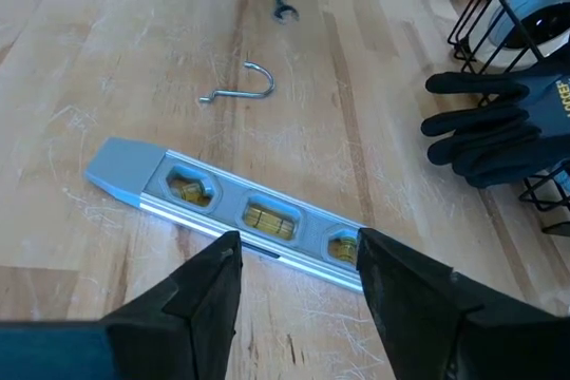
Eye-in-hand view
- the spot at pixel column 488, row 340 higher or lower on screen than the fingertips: Lower.
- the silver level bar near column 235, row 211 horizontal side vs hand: Left.
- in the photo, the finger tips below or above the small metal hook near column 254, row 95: Below.
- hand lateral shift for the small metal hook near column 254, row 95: 2.0 cm left.
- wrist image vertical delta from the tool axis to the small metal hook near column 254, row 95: 2.7 cm up.
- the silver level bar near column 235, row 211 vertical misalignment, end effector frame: 3.1 cm down.
